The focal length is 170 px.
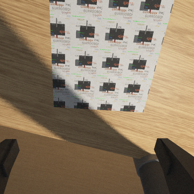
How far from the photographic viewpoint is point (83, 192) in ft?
6.496

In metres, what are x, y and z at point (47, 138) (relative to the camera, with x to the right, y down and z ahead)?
(-0.467, 0.384, 1.540)

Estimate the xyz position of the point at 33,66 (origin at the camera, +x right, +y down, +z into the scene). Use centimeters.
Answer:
(-12.8, -6.2, 33.3)

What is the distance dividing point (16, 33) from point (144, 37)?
23.5cm

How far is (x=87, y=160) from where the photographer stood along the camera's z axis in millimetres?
1707

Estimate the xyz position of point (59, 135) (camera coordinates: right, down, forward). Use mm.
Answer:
(-97, 98, 425)

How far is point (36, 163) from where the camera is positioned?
1.704 m

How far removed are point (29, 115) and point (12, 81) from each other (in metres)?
0.090

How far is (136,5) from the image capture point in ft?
0.941

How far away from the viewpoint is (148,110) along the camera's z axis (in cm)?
39.5

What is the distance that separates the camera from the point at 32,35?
304mm

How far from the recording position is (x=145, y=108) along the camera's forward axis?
15.47 inches

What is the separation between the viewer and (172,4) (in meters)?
0.288

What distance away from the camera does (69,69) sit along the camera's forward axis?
33.9cm
